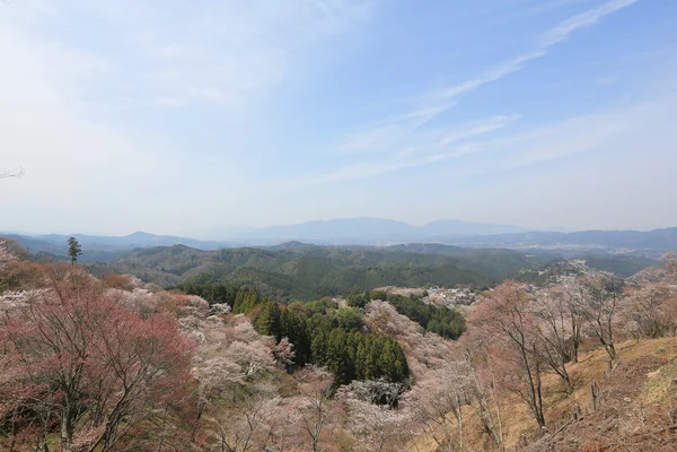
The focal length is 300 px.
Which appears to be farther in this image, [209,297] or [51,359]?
[209,297]

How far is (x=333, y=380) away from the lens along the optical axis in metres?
31.2

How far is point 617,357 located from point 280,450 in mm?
19307

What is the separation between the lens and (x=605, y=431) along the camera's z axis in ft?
22.3

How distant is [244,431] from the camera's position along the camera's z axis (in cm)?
1608

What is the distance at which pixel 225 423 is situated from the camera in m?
16.8

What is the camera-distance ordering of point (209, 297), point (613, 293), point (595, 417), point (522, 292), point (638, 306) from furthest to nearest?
1. point (209, 297)
2. point (638, 306)
3. point (613, 293)
4. point (522, 292)
5. point (595, 417)

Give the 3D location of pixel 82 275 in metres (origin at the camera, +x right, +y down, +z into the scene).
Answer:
(-15.14, 2.91, 17.56)

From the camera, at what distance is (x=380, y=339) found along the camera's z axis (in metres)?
37.6

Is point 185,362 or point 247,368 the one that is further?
point 247,368

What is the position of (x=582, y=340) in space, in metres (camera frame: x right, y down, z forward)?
(24.51, 11.49, 29.73)

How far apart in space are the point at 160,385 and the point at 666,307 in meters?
30.5

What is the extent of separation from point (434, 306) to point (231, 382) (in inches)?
2518

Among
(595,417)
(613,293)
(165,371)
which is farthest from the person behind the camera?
(613,293)

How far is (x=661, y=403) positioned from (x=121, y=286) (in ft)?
139

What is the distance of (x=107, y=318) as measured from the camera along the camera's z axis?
365 inches

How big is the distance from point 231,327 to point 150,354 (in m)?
22.8

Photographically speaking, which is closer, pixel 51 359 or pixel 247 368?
pixel 51 359

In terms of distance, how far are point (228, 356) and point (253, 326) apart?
14447mm

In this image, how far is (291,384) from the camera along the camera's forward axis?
84.5ft

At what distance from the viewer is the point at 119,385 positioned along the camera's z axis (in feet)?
31.6

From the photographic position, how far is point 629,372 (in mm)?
12797

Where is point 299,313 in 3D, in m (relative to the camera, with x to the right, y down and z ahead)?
(-6.08, 13.65, 46.28)
